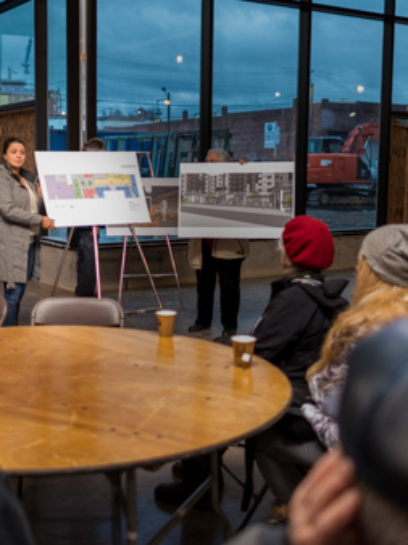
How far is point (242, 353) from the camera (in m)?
2.725
